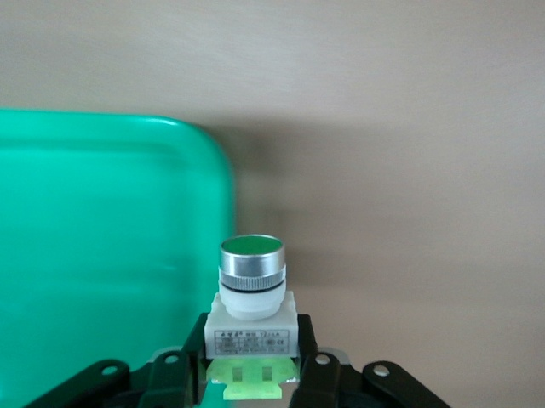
Query: Need depth of the green button at (x=250, y=297) from the camera. Measure in cm.
Result: Approx. 13.6 centimeters.
Query: At what distance from the camera does the spot at pixel (x=140, y=286) appear? Measure in cm.
Result: Approx. 23.9 centimeters.
Query: If you measured from the camera, would the spot at pixel (x=13, y=113) or the spot at pixel (x=244, y=259) be closer?
Result: The spot at pixel (x=244, y=259).
Query: What's farther from the viewpoint: the spot at pixel (x=424, y=90) or the spot at pixel (x=142, y=356)?
Result: The spot at pixel (x=142, y=356).
Query: Depth of the spot at pixel (x=433, y=106) from the viewer? Measure in cm.
Result: Approx. 21.1 centimeters.
Query: Report the depth value at the spot at pixel (x=355, y=109). Measure in cm.
Result: Approx. 20.8 centimeters.
